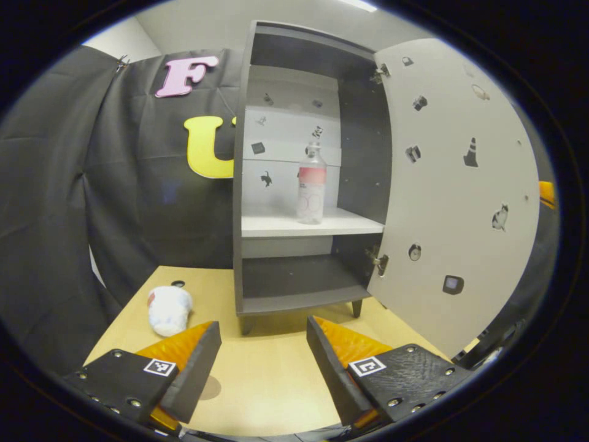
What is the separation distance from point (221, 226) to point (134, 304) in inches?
19.94

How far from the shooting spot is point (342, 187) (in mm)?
671

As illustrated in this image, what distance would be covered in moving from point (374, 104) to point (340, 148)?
247 mm

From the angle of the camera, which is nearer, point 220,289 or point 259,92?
point 259,92

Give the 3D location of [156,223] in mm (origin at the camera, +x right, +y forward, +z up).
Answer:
(-586, 685, -10)

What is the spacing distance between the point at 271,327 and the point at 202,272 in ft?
1.447

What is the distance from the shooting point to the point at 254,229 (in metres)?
0.366

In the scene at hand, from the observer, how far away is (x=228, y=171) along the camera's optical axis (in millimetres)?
726

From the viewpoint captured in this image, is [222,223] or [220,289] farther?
[222,223]

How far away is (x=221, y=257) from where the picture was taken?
2.687ft

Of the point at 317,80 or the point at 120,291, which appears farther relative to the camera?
the point at 120,291

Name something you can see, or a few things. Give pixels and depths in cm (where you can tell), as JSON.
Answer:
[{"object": "clear bottle", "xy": [312, 184]}, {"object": "white shelf", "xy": [277, 226], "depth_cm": 40.5}, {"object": "brown round coaster", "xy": [210, 388]}, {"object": "wooden table", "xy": [264, 368], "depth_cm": 33.0}, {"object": "grey cabinet", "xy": [240, 184], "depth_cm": 32.0}]

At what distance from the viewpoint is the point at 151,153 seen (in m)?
0.615

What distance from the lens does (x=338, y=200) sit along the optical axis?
70.1cm

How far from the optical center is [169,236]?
0.720 meters

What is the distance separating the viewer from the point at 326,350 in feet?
0.303

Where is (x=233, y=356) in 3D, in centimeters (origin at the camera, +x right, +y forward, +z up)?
(-13.2, 35.1, -37.7)

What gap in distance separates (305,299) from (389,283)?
0.695ft
